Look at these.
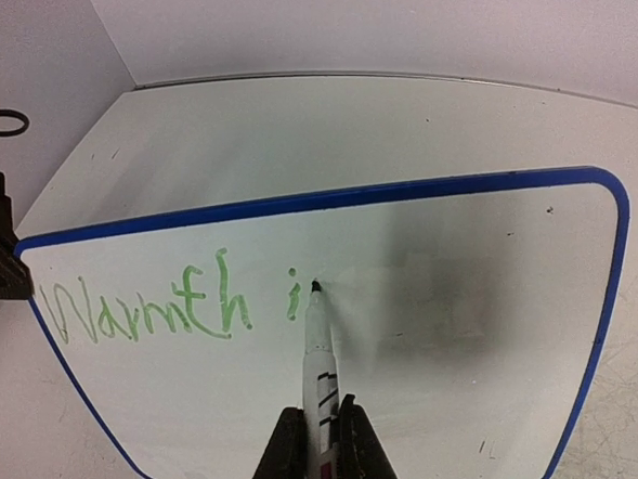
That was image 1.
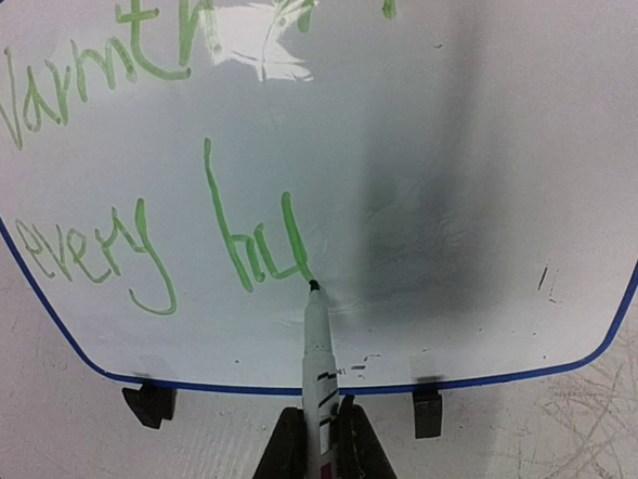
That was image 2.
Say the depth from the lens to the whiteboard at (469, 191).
Roughly 11.2 cm.
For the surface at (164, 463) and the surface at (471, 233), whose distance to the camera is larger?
The surface at (164, 463).
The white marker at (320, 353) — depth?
Roughly 10.7 cm.
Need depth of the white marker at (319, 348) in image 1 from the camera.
Roughly 11.2 cm.
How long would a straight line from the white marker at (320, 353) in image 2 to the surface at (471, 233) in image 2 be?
Roughly 6.4 cm.
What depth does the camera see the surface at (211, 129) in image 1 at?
Roughly 52.8 cm.
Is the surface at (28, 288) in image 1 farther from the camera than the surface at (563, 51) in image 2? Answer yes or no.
Yes.
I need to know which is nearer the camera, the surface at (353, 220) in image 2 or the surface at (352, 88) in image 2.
The surface at (352, 88) in image 2.
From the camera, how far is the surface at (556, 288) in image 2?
Roughly 12.9 cm.
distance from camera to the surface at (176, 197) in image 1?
Roughly 45.3 cm.
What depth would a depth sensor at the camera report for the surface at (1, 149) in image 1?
Roughly 49.2 cm.
